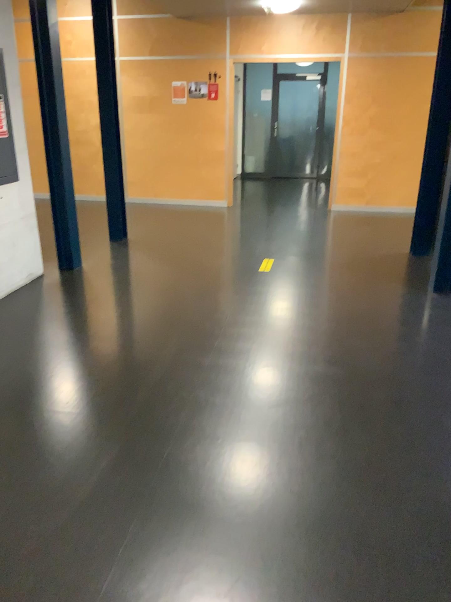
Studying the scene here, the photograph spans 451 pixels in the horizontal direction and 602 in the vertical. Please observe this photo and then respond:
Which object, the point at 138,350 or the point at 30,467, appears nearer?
the point at 30,467

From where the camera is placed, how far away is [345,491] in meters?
1.94

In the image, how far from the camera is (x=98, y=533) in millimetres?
1717

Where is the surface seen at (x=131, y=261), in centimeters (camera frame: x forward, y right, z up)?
(460, -86, 31)

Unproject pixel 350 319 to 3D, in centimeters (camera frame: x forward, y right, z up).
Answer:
(349, 88, -18)

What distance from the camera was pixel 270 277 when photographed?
14.1 feet

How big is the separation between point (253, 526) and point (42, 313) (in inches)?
97.3

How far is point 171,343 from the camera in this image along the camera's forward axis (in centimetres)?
319

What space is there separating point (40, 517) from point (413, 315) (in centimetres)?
272

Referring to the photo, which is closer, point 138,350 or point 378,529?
point 378,529

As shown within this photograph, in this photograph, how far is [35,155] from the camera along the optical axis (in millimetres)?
4184

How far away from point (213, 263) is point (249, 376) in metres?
1.92

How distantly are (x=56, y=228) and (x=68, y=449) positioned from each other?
2.77m

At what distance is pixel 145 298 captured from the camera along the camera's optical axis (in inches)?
152

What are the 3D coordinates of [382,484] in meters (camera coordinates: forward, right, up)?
(1.98, 0.63, -0.75)

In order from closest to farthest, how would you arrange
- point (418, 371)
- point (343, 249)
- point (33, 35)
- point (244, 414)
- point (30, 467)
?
point (30, 467)
point (244, 414)
point (418, 371)
point (33, 35)
point (343, 249)

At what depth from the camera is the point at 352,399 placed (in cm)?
257

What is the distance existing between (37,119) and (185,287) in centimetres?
186

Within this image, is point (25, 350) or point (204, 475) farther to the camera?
point (25, 350)

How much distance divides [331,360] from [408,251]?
7.24ft

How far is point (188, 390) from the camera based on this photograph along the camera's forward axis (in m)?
2.63

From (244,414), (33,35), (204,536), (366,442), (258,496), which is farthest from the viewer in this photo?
(33,35)

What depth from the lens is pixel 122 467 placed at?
2045 mm
